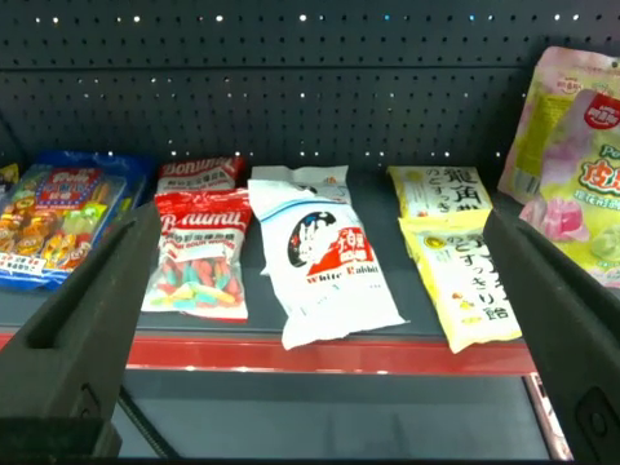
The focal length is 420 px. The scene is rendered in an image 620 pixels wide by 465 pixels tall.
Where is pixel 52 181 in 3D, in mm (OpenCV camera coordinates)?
(-353, -70, 567)

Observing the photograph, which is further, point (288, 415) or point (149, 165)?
point (288, 415)

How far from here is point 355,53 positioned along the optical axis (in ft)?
1.732

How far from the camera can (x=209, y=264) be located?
492 mm

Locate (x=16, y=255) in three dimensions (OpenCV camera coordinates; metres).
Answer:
(-0.344, 0.026, 0.481)

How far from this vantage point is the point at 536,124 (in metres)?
0.555

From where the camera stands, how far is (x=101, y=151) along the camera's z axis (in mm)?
626

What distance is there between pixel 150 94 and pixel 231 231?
0.738 feet

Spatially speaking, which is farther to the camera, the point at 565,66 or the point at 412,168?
the point at 412,168

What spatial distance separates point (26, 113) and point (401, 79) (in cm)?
51.8

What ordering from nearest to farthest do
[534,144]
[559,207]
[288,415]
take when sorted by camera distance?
[559,207], [534,144], [288,415]

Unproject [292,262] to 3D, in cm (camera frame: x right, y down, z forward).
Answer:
(-2.0, 3.5, 48.4)

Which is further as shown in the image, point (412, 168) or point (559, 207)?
point (412, 168)

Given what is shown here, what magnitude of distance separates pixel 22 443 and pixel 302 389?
795 mm

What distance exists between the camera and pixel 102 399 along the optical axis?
0.086 m

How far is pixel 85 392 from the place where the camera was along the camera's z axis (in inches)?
3.11

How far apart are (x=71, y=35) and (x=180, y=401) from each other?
624 mm

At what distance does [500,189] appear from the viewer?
2.055 ft

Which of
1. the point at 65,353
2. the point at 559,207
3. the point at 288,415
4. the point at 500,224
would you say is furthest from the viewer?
the point at 288,415

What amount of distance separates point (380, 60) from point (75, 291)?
1.703 ft

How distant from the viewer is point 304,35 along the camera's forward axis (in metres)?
0.513

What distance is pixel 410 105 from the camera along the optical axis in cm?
57.8

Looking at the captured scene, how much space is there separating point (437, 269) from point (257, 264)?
0.214 m
